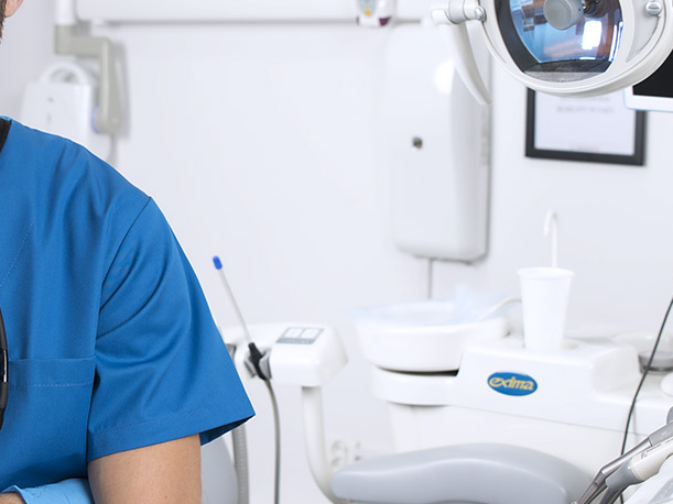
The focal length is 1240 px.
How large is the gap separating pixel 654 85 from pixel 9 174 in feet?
2.48

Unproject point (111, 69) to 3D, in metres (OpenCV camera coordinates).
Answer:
(-0.55, -0.45, 3.01)

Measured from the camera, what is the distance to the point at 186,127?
298 cm

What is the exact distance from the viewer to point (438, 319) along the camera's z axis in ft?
5.95

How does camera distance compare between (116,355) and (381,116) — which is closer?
(116,355)

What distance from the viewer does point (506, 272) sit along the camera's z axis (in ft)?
8.43

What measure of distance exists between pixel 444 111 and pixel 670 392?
3.19ft

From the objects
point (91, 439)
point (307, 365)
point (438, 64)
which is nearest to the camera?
point (91, 439)

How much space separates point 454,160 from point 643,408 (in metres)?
0.97

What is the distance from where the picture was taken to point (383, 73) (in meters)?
2.57

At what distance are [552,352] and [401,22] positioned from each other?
1.07 meters

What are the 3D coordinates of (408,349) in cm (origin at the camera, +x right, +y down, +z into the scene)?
(10, 13, 171)

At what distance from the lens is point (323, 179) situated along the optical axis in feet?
9.12

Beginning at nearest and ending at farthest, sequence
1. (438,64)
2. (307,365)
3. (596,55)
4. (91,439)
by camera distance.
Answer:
(596,55) → (91,439) → (307,365) → (438,64)

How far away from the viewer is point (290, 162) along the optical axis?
2827 mm

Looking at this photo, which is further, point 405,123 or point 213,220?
point 213,220

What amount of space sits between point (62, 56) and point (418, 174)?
111 cm

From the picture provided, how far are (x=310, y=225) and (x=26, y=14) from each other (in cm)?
103

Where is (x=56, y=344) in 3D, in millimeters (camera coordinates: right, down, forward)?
(-260, 86, 1141)

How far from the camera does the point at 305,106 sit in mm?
2771

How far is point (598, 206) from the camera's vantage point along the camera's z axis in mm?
2415

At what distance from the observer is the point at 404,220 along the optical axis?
8.42ft

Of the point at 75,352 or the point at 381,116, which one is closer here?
the point at 75,352
